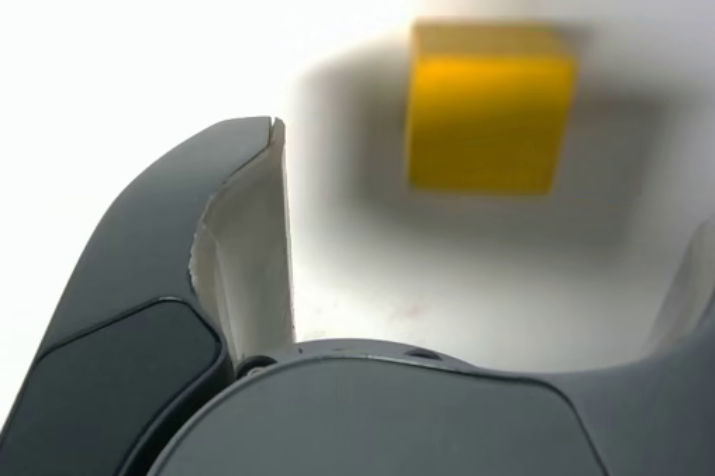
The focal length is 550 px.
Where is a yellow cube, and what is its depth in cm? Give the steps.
Location: (493, 85)
Edge pixels: (409, 104), (569, 111)
Span in pixels = sqrt((569 - 409)**2 + (111 - 104)**2) = 160 px
Real span ~ 4.2 cm
Distance = focal length * real span / span in pixels = 550 * 4.2 / 160 = 14.4 cm
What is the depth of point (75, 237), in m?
0.250
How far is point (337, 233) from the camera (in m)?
0.223
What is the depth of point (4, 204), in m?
0.248
